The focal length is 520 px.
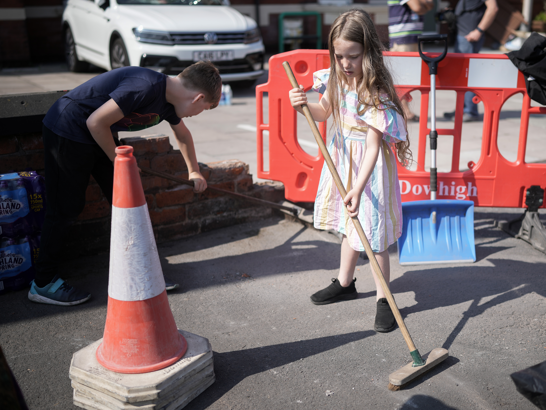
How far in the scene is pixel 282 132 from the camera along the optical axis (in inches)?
157

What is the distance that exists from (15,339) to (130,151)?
51.3 inches

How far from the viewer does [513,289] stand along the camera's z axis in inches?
127

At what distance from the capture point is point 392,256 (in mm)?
3802

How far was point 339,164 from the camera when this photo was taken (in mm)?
2908

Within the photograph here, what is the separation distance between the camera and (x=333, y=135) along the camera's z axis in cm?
320

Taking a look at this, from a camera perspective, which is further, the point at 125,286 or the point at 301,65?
the point at 301,65

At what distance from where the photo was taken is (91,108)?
2.82 meters

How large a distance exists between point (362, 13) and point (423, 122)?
1.58 meters

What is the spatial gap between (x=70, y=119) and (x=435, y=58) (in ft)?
8.13

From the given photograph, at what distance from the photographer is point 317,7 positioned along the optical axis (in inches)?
582

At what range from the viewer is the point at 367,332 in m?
2.79

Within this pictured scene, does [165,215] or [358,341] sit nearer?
[358,341]

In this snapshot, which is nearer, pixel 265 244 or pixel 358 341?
pixel 358 341

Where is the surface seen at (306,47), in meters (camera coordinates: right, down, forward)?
(0.98, -4.57, 14.97)

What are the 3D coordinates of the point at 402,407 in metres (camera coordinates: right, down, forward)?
(0.55, 0.87, 2.20)

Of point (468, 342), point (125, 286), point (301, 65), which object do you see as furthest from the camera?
point (301, 65)

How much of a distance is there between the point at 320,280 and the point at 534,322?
1285mm

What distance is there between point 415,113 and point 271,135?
14.4 feet

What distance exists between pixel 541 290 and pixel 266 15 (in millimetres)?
12829

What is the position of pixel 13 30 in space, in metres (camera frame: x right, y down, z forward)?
(-5.88, -3.95, 11.86)

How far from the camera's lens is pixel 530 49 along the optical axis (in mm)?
3483

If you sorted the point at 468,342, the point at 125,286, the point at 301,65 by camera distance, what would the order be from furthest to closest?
the point at 301,65
the point at 468,342
the point at 125,286
